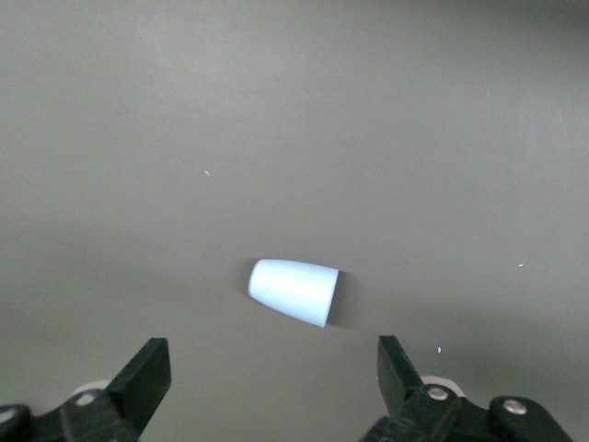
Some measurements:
how far is the hand from the cup at the finger tips
(Use "None" if it's out of view.)

27.9 cm

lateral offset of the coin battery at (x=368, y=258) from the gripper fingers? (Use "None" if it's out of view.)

None

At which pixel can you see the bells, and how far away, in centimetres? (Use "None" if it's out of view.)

None

